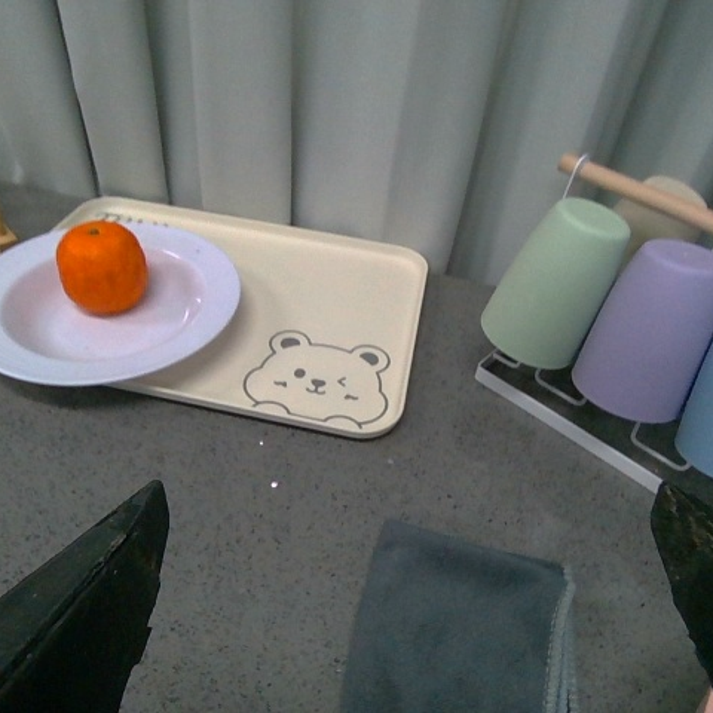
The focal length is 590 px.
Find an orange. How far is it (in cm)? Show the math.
Pixel: (103, 266)
Opposite edges: (93, 222), (112, 315)
Size in the image = sqrt((112 - 93)^2 + (315 - 222)^2) = 95 px
True size ≈ 7.9 cm
Depth = focal length * true size / size in the image = 590 * 7.9 / 95 = 49.1 cm
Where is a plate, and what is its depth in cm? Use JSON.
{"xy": [23, 334], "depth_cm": 47.5}
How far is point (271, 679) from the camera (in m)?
0.313
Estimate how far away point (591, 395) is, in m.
0.409
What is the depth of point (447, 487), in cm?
41.5
